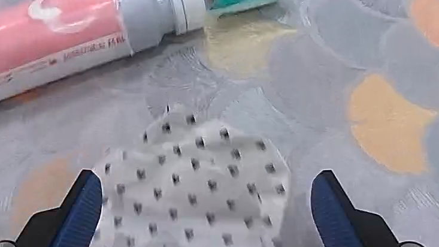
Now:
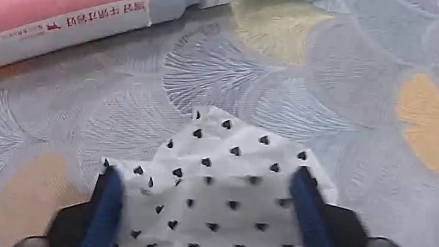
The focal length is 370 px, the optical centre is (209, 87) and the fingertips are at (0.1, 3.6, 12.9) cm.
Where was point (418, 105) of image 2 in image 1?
[369, 104]
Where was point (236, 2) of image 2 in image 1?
[207, 25]
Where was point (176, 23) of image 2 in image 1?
[157, 49]
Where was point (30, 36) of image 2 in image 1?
[36, 69]
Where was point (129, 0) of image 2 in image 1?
[112, 35]
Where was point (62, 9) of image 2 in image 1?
[59, 47]
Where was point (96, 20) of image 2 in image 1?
[87, 53]
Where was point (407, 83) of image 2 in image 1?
[360, 85]
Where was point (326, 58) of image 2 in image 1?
[284, 69]
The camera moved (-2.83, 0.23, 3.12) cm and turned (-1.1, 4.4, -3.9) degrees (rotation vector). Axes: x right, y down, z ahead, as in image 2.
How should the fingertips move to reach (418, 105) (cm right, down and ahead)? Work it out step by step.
In image 1: (369, 104)
Lens distortion: too large to triangulate
Depth by eye ≈ 14.8 cm
Right of the camera ≈ 9.4 cm
Down from the camera ≈ 0.8 cm
From the fingertips = (right, down, depth) - fingertips = (9.4, 0.8, 14.8) - (0.1, 3.6, 12.9) = (9.3, -2.8, 1.9) cm
Between the fingers? no
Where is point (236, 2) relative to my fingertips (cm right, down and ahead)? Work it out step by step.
In image 1: (207, 25)
Lens distortion: small
Without the rotation = (207, 25) rotated by (1.1, -4.4, 3.9) degrees = (183, 17)
Disparity in x = 183 - 236 = -53 px
Pixels from centre = 183 - 209 = -26 px
Depth = (focal length * move right - pixels from centre * move ahead) / disparity = (370 * (-2.83) - (-26) * 3.12) / (-53) = (-1047.1 - (-81.12)) / (-53) = -965.98 / (-53) = 18.2 cm
Right of the camera = (x - centre x) * depth / focal length = (236 - 209) * 18.2 / 370 = 1.3 cm
Down from the camera = (y - centre y) * depth / focal length = (2 - 87) * 18.2 / 370 = -4.2 cm
From the fingertips = (right, down, depth) - fingertips = (1.3, -4.2, 18.2) - (0.1, 3.6, 12.9) = (1.2, -7.8, 5.3) cm
Between the fingers? no
